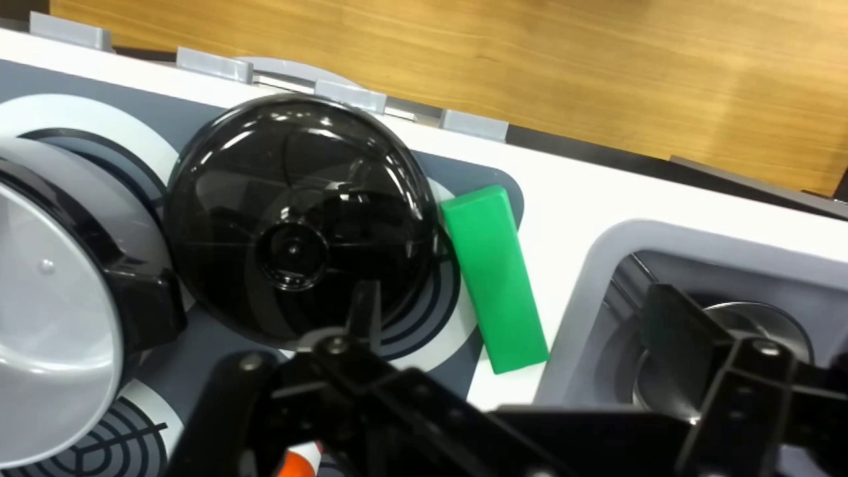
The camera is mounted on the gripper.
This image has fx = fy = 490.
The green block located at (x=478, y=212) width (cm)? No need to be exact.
3 cm
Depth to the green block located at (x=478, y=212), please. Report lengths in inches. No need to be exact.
8 in
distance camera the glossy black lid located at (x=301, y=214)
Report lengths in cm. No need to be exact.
21 cm
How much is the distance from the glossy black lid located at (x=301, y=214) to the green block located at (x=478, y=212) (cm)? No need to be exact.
8 cm
